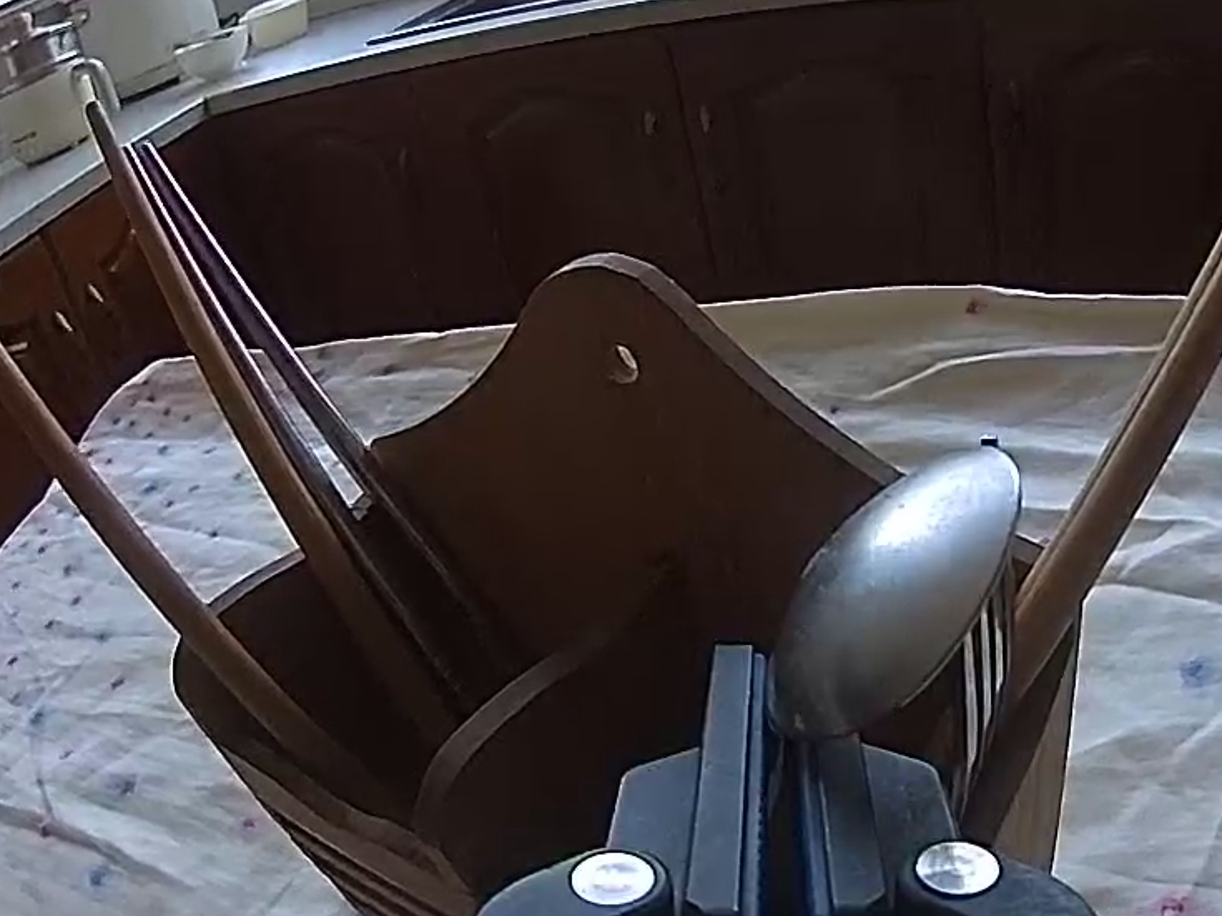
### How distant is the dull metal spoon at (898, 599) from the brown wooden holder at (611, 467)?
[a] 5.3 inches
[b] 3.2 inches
b

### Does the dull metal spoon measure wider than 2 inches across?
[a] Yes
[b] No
b

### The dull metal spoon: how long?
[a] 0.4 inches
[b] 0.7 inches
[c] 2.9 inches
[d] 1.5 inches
d

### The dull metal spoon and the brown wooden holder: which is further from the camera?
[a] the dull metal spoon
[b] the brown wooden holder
b

